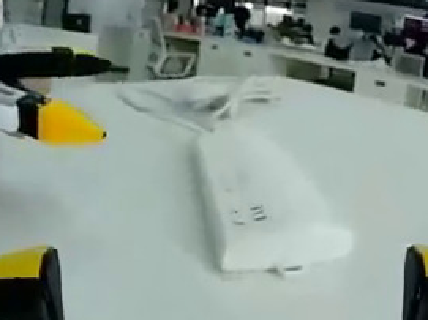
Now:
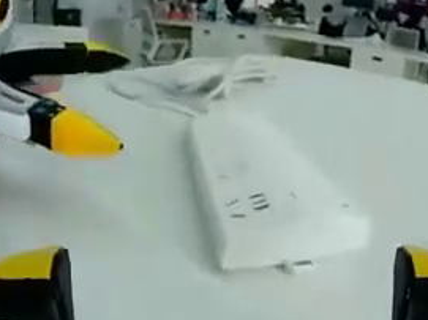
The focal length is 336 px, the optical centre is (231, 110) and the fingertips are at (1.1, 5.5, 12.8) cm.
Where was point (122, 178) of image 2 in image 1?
[127, 185]
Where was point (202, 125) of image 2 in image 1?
[209, 141]
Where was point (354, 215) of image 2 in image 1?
[343, 227]
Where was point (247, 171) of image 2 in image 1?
[247, 183]
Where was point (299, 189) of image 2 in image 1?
[294, 203]
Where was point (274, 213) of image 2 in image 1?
[270, 223]
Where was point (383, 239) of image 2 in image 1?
[369, 250]
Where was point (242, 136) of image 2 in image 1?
[245, 152]
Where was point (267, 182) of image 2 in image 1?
[266, 194]
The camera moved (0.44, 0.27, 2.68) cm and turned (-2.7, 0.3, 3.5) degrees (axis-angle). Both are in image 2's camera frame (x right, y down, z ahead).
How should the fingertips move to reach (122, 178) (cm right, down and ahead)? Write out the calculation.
Same point in image 1: (127, 185)
Lens distortion: too large to triangulate
Estimated depth ≈ 26.5 cm
Right of the camera ≈ -9.1 cm
Down from the camera ≈ 5.7 cm
Offset = (right, down, depth) − fingertips = (-9.1, 5.7, 26.5) − (1.1, 5.5, 12.8) = (-10.2, 0.2, 13.7) cm
Would closing now pinch that exact spot? no
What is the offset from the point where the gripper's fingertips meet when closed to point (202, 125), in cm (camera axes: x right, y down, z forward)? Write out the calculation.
Same point in image 1: (209, 141)
Lens distortion: small
With the camera's turn undone = (209, 141) rotated by (2.7, -0.3, -3.5) degrees = (209, 126)
Parallax in x = 209 − 202 = 7 px, too small to triangulate
Estimated depth ≈ 33.7 cm
Right of the camera = (x − centre x) × depth ÷ focal length = (202 − 231) × 33.7 ÷ 336 = -2.9 cm
Down from the camera = (y − centre y) × depth ÷ focal length = (125 − 110) × 33.7 ÷ 336 = 1.5 cm
Offset = (right, down, depth) − fingertips = (-2.9, 1.5, 33.7) − (1.1, 5.5, 12.8) = (-4.0, -4.0, 20.9) cm
Would closing now pinch that exact spot? no
